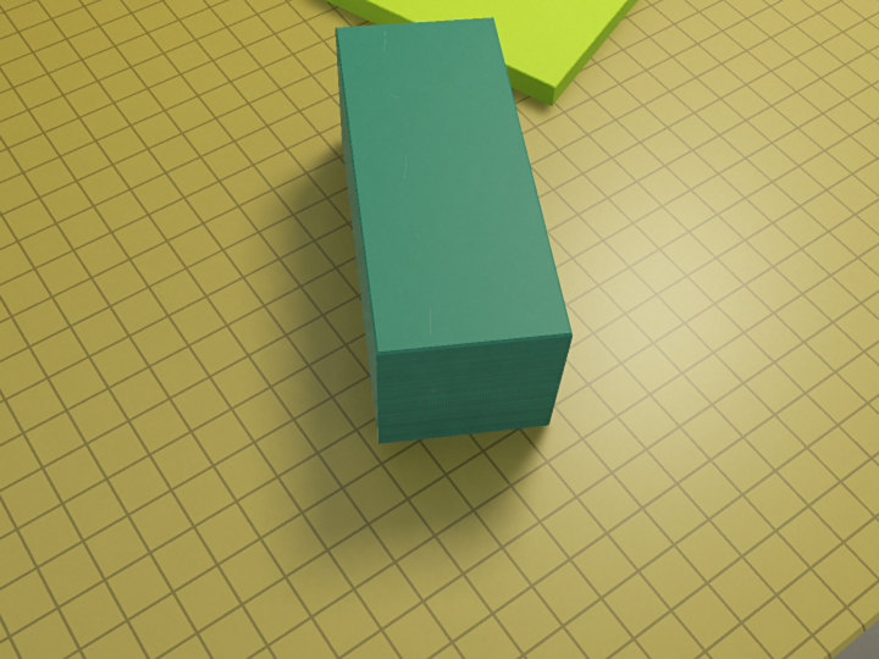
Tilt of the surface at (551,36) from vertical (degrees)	90
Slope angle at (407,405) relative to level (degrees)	90
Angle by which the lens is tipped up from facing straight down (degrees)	33
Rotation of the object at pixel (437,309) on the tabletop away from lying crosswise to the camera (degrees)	82
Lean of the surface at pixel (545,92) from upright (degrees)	0
